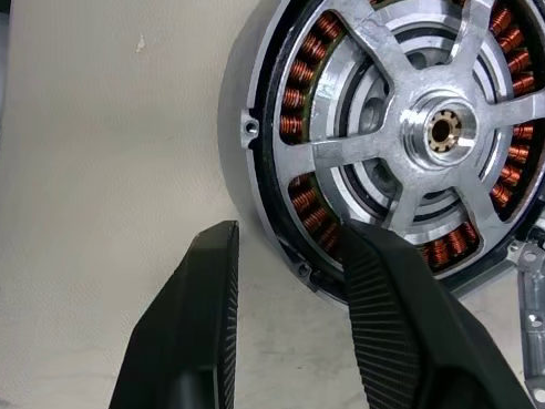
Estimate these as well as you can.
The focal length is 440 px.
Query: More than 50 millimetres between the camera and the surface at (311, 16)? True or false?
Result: true
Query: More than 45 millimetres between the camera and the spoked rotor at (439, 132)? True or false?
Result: true
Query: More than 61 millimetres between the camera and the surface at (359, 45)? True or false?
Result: true
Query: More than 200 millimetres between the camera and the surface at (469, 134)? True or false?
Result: false
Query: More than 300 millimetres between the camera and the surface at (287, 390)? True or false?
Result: false
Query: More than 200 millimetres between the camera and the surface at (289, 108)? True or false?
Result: false
